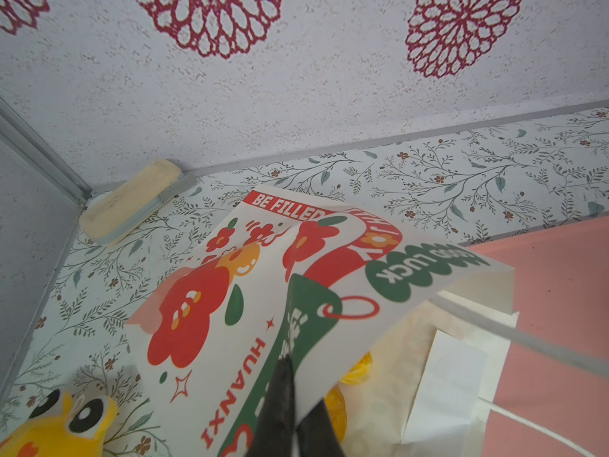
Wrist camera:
Tell me the distance from the viewpoint to the yellow plush toy at pixel column 56, row 427. Use cm. 23.8 cm.
Which has the larger distance to the camera, the spot at column 247, row 42 or the spot at column 569, row 107? The spot at column 569, row 107.
Does the spot at column 227, row 190 lie beyond 30 cm of the camera? Yep.
